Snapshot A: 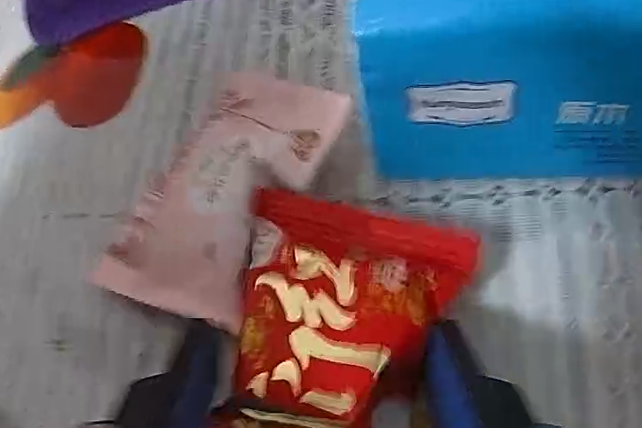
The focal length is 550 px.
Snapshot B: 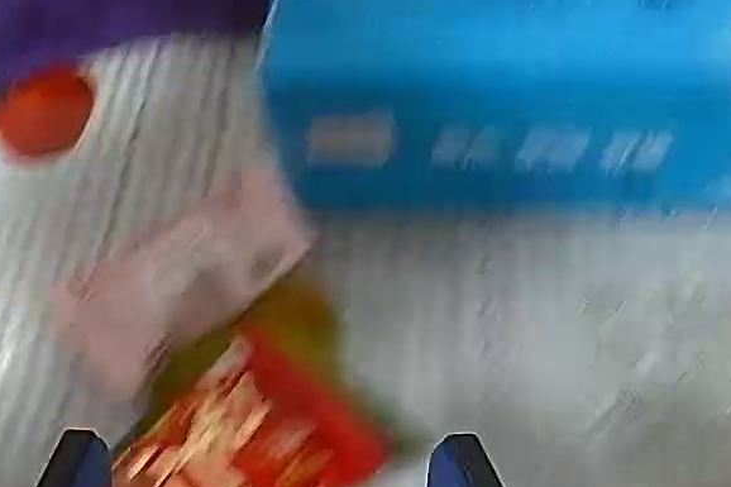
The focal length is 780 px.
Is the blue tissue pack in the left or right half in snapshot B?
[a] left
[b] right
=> b
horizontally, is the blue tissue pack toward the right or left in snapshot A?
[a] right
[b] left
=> a
